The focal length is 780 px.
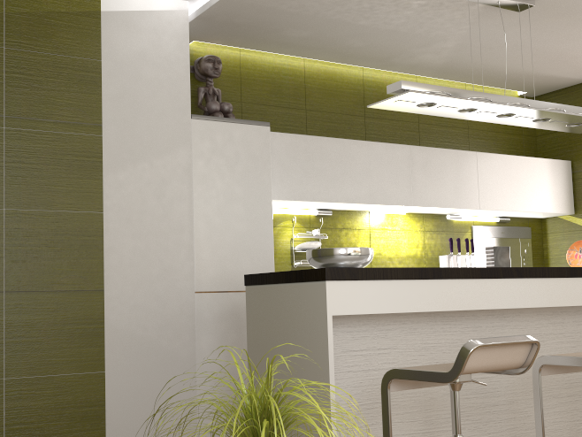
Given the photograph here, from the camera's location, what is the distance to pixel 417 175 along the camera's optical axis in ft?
18.3

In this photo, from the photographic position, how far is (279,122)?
5.38 m

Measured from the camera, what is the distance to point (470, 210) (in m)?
5.95

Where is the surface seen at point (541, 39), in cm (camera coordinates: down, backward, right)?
(-117, -530, 164)

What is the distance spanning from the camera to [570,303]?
403cm

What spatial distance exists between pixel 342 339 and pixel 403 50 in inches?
102

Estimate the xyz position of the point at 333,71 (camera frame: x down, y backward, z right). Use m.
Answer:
(-1.06, -5.69, 0.30)

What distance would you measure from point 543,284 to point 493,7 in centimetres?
172

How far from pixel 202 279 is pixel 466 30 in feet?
7.55

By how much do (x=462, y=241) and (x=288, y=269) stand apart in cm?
163

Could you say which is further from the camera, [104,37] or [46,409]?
[104,37]

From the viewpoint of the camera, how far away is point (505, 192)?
19.8ft

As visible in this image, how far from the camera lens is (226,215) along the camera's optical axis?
4540 millimetres

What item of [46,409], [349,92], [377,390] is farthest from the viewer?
[349,92]

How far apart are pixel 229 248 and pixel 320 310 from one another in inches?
54.6

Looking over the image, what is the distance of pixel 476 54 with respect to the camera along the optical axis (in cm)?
556

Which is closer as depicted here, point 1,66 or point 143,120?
point 1,66

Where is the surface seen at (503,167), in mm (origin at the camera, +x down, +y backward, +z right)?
(-383, -6066, 1599)

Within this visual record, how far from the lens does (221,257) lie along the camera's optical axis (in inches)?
177

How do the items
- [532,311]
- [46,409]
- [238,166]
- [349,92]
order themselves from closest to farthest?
1. [46,409]
2. [532,311]
3. [238,166]
4. [349,92]

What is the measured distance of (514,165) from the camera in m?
6.13

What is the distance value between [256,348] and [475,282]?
1057 mm

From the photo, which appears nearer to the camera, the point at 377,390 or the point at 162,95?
the point at 377,390
